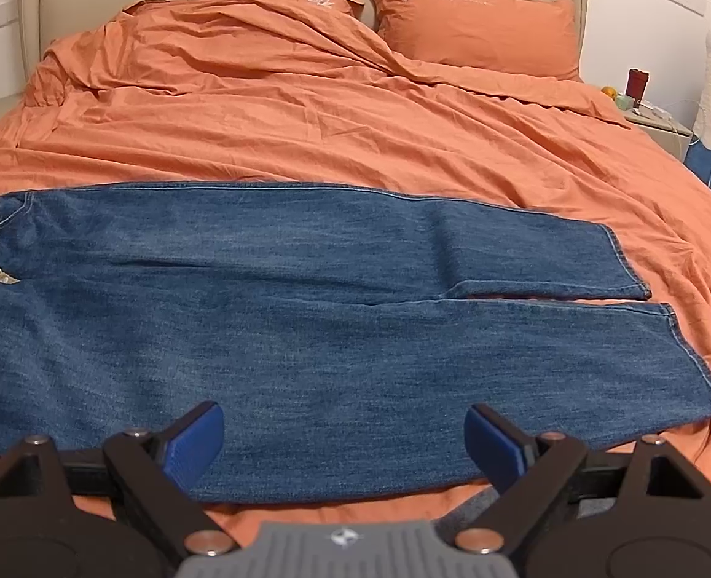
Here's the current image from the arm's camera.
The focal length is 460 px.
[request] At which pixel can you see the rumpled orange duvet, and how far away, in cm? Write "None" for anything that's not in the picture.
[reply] (351, 131), 72.0cm
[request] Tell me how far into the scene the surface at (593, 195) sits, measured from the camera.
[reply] 61.4cm
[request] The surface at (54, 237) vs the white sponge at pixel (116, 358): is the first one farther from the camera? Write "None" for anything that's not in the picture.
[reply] None
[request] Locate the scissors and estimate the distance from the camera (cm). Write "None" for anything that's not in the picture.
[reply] None
